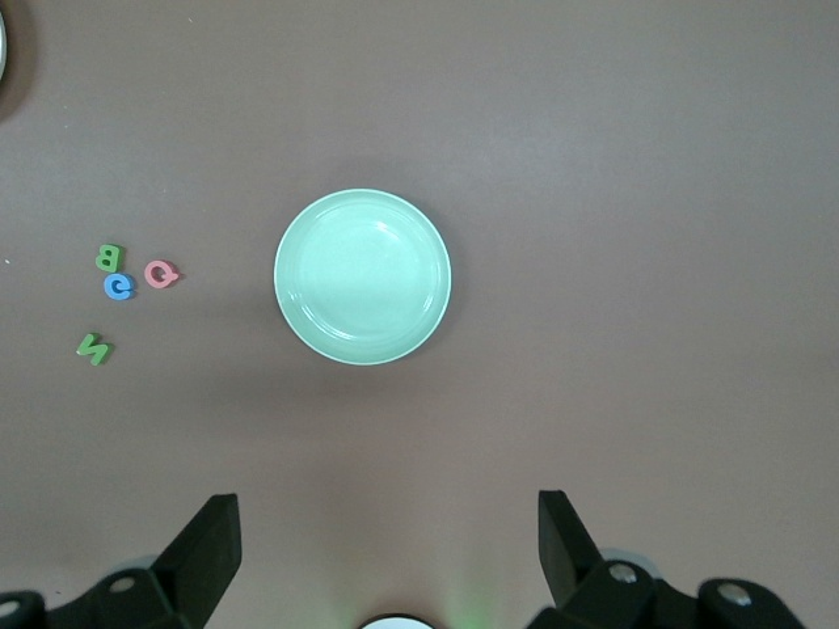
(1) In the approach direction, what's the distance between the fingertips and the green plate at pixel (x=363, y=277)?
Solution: 436 millimetres.
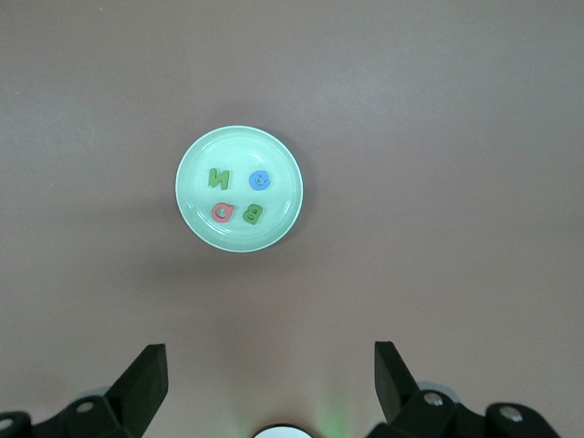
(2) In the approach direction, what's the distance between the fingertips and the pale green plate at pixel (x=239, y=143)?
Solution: 408 millimetres.
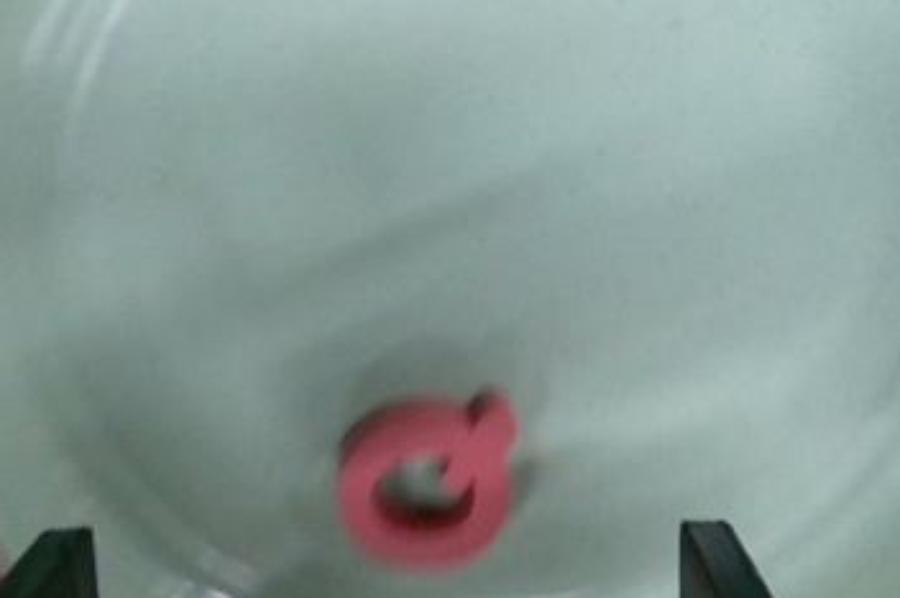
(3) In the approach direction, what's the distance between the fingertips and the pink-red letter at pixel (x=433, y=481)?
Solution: 21 millimetres.
